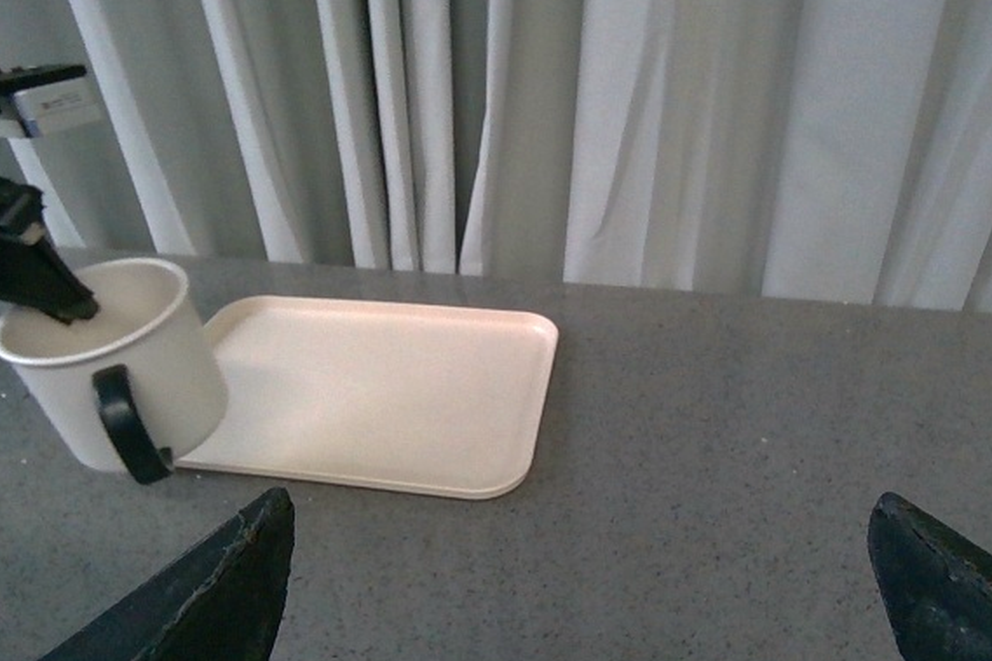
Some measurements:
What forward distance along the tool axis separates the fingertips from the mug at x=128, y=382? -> about 9.4 inches
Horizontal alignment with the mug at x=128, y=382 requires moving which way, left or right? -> left
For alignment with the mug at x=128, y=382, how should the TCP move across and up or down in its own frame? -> 8.8 inches left, 5.1 inches down
